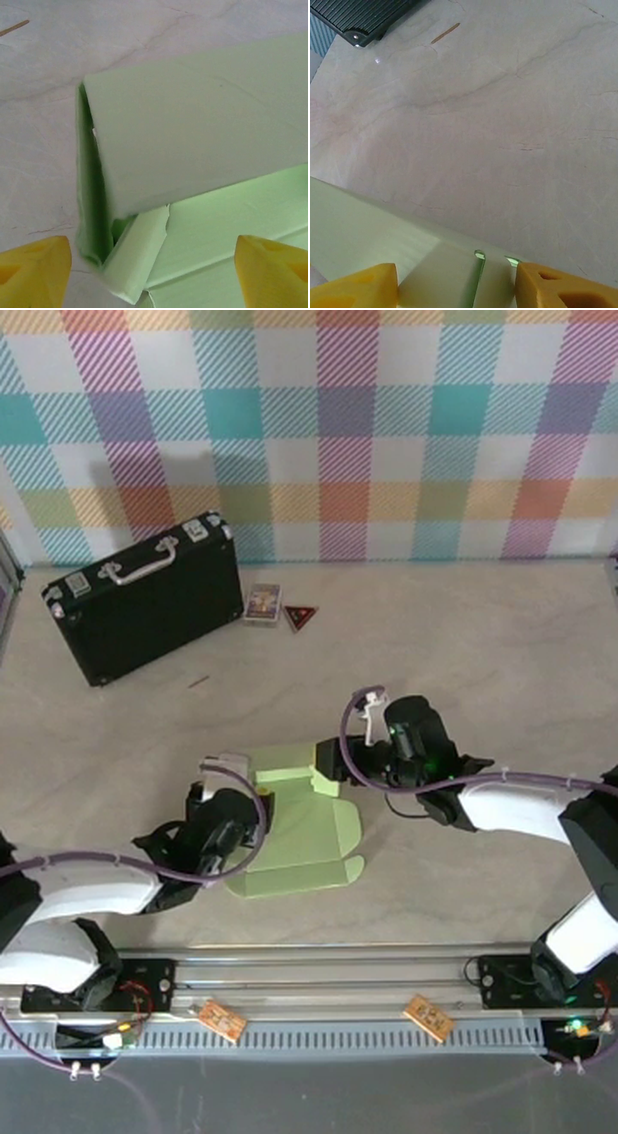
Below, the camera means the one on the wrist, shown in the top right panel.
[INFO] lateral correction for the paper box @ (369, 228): left
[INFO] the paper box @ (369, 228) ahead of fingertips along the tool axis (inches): 1
